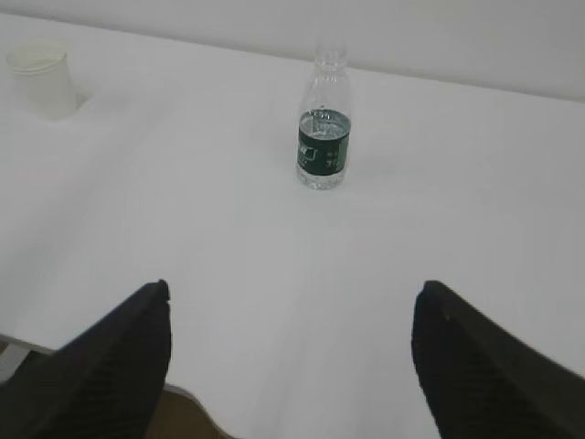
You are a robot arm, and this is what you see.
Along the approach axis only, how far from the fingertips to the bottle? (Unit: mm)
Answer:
Looks like 366 mm.
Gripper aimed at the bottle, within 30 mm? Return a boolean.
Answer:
false
